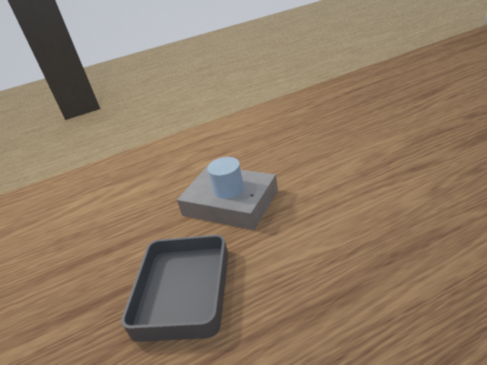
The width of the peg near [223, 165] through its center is 44 mm.
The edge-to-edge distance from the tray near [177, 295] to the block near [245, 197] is 42 mm.
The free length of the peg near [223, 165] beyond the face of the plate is 39 mm.
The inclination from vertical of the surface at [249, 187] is 90°.
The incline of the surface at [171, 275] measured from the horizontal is 0°.
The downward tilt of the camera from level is 35°.
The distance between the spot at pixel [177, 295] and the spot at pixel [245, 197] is 156 mm.
